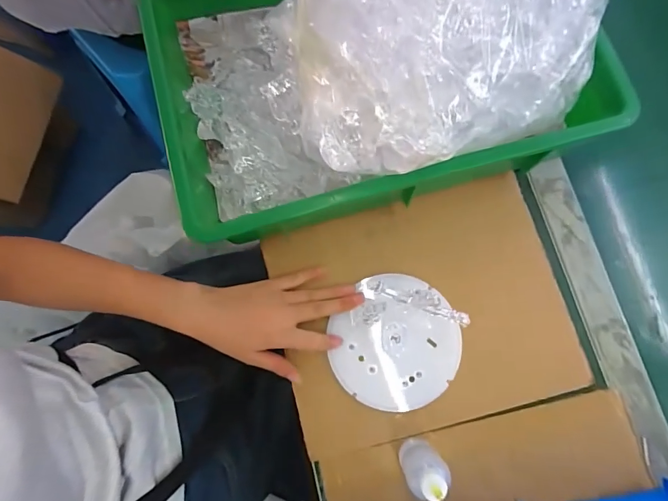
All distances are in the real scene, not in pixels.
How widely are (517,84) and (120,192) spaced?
2.128ft

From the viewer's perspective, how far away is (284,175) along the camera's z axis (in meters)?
0.395

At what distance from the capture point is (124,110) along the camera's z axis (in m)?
1.064

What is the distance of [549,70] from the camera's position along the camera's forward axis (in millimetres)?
298

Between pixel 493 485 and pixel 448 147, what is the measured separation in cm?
31.5

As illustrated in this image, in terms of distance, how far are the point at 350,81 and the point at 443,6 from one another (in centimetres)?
7.9

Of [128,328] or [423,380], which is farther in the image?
[128,328]

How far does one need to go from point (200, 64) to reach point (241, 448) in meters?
0.458

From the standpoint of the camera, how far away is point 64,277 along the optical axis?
1.205 ft

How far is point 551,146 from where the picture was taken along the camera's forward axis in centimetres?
34.5

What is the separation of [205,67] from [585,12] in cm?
37.7

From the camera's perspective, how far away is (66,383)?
1.247ft

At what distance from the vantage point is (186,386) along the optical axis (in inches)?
18.66

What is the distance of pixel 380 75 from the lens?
0.270m

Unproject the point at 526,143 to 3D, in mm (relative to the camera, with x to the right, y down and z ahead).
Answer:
(168, -93, 344)

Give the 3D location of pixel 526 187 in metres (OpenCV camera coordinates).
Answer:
(0.204, -0.067, 0.416)

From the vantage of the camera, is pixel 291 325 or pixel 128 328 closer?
pixel 291 325

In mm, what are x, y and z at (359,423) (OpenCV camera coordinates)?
(25, 166, 380)

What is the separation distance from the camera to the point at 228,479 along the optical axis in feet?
1.498

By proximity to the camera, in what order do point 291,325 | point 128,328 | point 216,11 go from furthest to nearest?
point 128,328 > point 216,11 > point 291,325

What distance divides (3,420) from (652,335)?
1.864 feet

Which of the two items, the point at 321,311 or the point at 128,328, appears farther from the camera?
the point at 128,328

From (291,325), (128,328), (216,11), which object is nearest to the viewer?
(291,325)
